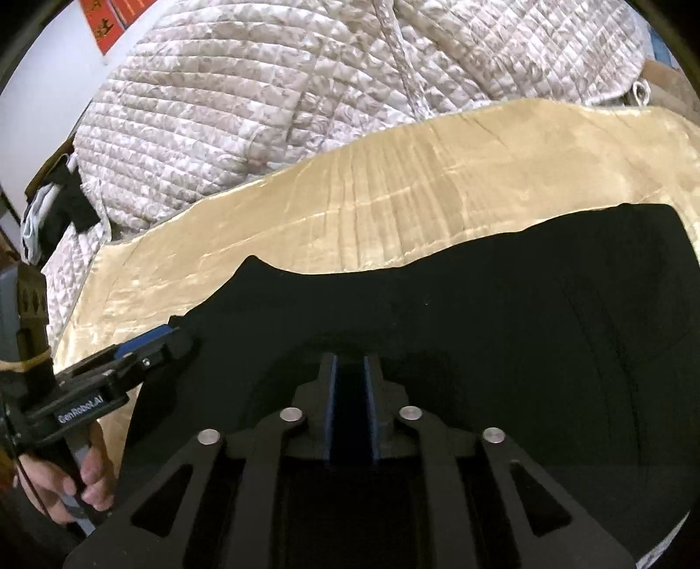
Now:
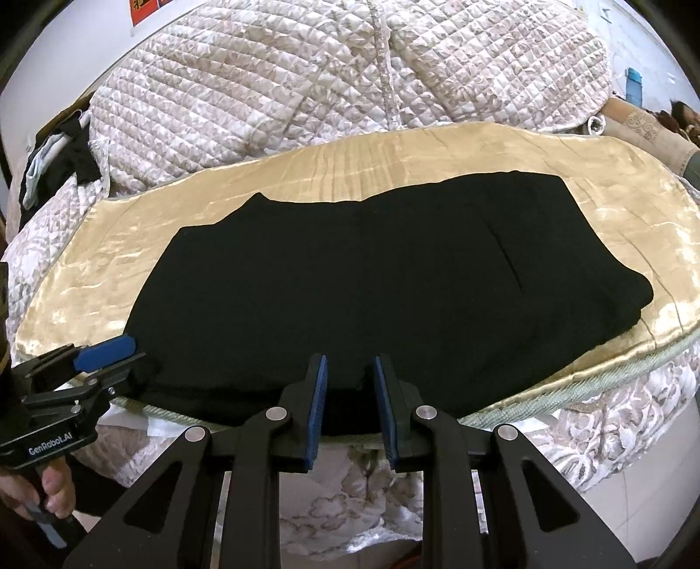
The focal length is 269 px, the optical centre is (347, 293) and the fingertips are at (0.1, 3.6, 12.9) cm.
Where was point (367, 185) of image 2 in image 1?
[405, 223]
